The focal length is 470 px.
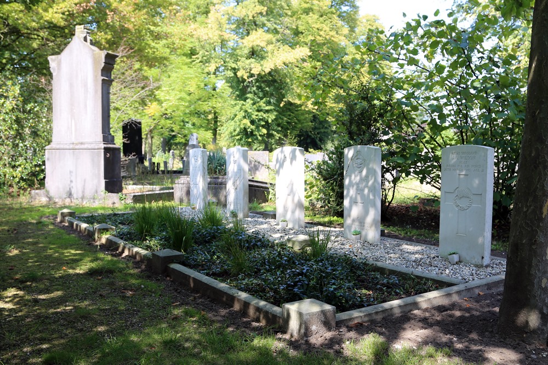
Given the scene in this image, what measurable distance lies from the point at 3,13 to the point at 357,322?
1475 cm

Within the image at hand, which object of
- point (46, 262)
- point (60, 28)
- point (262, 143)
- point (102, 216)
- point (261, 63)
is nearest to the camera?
point (46, 262)

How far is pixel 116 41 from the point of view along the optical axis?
700 inches

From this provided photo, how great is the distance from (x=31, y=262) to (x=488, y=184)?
582cm

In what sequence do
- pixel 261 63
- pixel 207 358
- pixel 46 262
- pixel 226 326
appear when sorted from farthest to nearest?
pixel 261 63
pixel 46 262
pixel 226 326
pixel 207 358

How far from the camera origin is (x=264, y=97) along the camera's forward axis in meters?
28.5

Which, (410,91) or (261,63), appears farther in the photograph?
(261,63)

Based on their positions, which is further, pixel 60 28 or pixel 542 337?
pixel 60 28

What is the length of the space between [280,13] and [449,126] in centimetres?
2245

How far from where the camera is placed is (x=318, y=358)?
3.15 metres

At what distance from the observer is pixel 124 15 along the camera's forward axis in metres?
16.9

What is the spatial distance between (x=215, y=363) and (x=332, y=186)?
24.1ft

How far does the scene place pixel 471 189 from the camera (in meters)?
6.02

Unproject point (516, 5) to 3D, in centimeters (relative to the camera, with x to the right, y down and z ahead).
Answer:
(224, -164, 436)

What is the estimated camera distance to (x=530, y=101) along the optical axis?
3.27 metres

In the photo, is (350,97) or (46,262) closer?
(46,262)

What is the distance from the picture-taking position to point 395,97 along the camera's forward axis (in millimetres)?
9516

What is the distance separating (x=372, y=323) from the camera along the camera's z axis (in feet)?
12.5

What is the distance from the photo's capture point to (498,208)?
8.33 m

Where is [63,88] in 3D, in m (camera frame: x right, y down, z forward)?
(-5.32, -2.38, 11.88)

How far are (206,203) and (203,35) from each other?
727 inches

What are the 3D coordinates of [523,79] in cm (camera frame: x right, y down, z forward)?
(407, -168, 769)

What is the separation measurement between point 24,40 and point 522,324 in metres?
17.0
